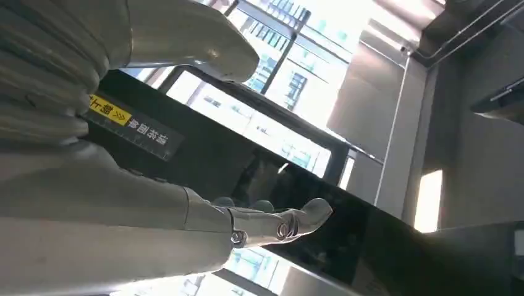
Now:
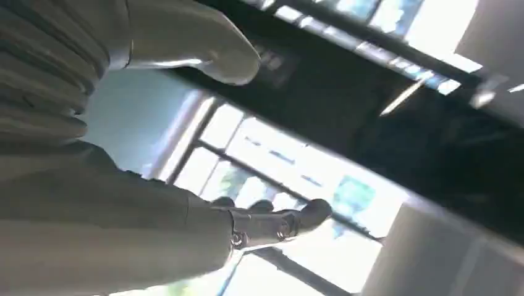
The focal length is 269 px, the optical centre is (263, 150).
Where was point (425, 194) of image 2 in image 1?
[290, 253]
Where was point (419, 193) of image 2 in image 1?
[286, 253]
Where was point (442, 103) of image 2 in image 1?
[300, 179]
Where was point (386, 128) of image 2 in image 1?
[259, 199]
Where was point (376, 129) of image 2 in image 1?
[252, 200]
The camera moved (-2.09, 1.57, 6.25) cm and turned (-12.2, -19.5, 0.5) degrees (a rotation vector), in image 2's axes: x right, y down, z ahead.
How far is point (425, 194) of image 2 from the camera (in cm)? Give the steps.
In image 1: (290, 253)
Lens distortion: small
Without the rotation = (290, 253) rotated by (12.2, 19.5, -0.5) degrees = (386, 197)
Disparity in x = 386 - 425 = -39 px
Pixels from centre = 386 - 263 = 123 px
Depth = (focal length * move right - pixels from centre * move ahead) / disparity = (269 * (-2.09) - 123 * 6.25) / (-39) = (-562.21 - 768.75) / (-39) = -1330.96 / (-39) = 34.1 cm
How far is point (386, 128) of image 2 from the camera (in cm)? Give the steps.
In image 1: (259, 199)
Lens distortion: small
Without the rotation = (259, 199) rotated by (12.2, 19.5, -0.5) degrees = (354, 141)
Disparity in x = 354 - 386 = -32 px
Pixels from centre = 354 - 263 = 91 px
Depth = (focal length * move right - pixels from centre * move ahead) / disparity = (269 * (-2.09) - 91 * 6.25) / (-32) = (-562.21 - 568.75) / (-32) = -1130.96 / (-32) = 35.3 cm
